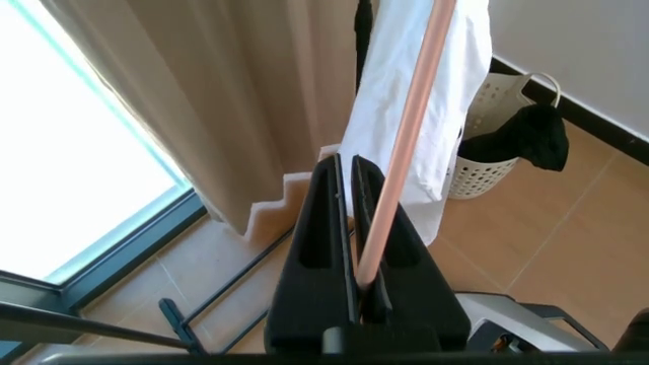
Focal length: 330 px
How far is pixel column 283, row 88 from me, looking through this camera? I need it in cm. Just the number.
95.5
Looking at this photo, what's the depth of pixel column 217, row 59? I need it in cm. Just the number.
73.3
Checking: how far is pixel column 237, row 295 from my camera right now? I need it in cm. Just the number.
117.4
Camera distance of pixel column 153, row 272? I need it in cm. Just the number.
125.1
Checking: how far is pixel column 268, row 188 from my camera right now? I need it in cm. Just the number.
120.2
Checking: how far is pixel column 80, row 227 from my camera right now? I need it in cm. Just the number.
118.5
